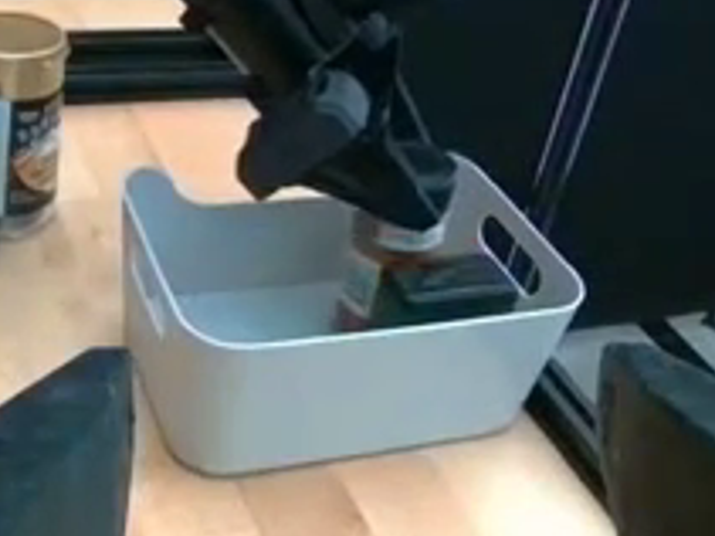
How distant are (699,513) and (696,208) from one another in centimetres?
197.7

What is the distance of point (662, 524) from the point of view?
3.72 inches

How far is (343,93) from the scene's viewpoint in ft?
1.421

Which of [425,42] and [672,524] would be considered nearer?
[672,524]

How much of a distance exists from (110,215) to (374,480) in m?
0.229

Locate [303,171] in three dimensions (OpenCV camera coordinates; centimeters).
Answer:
(-2.3, -3.9, 43.4)

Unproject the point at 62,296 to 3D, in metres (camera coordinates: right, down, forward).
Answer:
(-0.152, 0.015, 0.554)

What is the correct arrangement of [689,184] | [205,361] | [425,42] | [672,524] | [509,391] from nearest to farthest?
[672,524]
[205,361]
[509,391]
[425,42]
[689,184]

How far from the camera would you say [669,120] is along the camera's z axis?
1.815 meters

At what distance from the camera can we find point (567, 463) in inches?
21.11

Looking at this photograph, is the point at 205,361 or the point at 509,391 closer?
the point at 205,361

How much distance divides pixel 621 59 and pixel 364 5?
51.72 inches

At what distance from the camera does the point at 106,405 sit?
0.295ft

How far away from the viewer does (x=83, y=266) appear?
57.9cm

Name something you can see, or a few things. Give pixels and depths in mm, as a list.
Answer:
- dark-lidded spice jar [364,276]: 520 mm

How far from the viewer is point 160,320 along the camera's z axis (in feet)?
1.497

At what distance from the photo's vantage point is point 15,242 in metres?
0.583

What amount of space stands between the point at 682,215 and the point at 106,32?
4.670 ft
